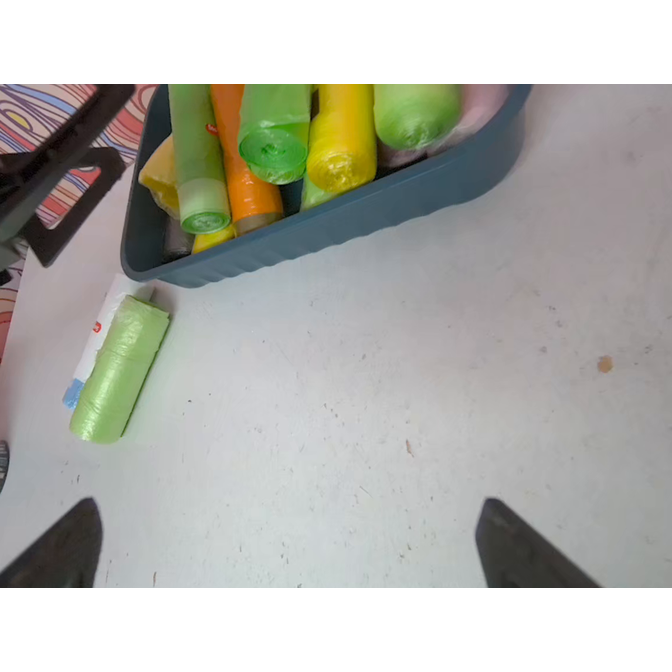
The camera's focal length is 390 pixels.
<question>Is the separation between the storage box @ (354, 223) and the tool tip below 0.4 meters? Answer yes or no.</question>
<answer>yes</answer>
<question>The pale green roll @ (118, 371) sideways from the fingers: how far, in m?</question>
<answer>0.170 to the left</answer>
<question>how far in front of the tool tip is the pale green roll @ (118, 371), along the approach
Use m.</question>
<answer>0.253</answer>
